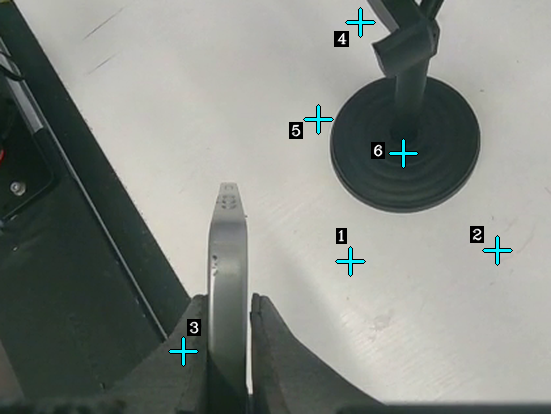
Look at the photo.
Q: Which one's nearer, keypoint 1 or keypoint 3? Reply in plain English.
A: That would be keypoint 3.
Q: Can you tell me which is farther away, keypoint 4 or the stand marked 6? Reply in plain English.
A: Keypoint 4 is the more distant one.
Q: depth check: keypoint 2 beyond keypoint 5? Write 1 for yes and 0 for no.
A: 0
